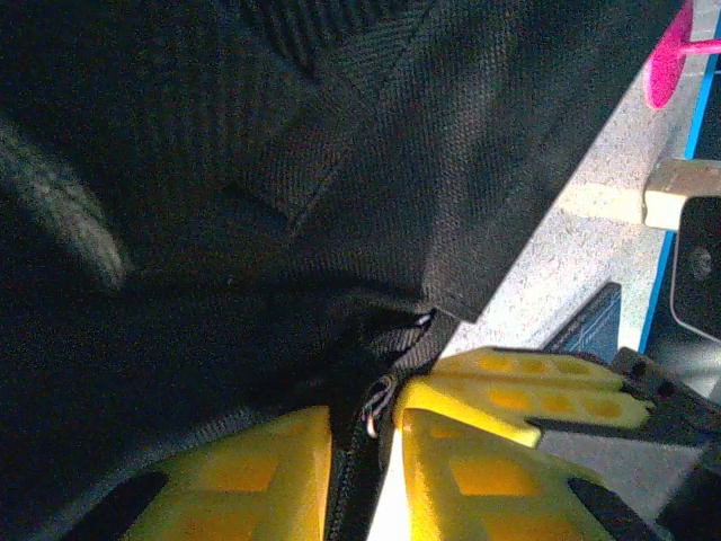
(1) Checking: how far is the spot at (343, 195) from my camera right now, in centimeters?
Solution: approximately 9.5 cm
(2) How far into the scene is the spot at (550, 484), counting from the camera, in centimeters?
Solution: approximately 6.1 cm
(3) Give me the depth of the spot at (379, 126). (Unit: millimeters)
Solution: approximately 94 mm
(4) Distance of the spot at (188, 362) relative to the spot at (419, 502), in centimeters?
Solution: approximately 5.0 cm
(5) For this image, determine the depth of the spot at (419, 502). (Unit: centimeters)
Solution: approximately 7.1 cm
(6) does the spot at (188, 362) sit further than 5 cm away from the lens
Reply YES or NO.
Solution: YES
